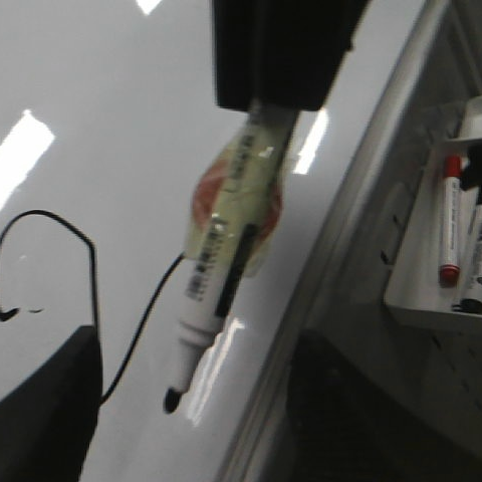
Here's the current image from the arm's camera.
Checking: how far is the marker @ (449, 248) from my camera right now? 409 mm
Should the hand be moved left or right to match up with the marker @ (449, 248)? Right
